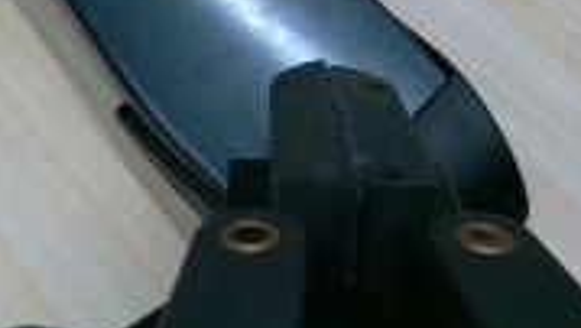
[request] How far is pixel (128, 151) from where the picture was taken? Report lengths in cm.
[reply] 13.0 cm
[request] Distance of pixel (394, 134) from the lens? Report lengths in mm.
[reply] 84 mm
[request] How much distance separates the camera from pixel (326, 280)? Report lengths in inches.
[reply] 3.1 in
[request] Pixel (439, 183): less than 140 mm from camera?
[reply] yes
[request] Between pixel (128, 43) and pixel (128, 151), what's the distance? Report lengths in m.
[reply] 0.021 m
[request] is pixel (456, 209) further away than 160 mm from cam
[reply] no
